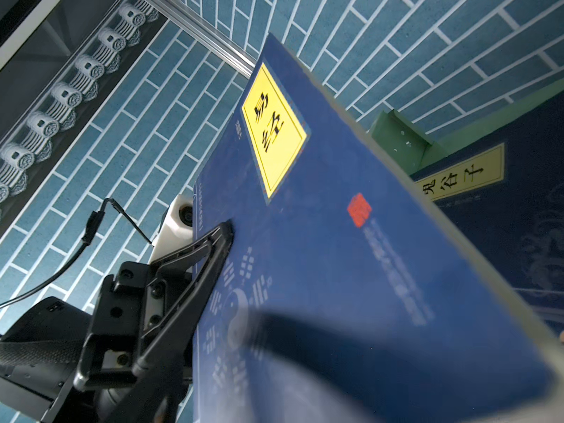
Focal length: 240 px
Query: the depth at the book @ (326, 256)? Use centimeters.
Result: approximately 6.4 centimeters
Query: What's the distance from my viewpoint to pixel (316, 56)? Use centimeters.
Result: approximately 53.0 centimeters
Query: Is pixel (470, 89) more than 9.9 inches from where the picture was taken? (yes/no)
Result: yes
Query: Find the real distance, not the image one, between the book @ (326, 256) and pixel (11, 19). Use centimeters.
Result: approximately 230.7 centimeters
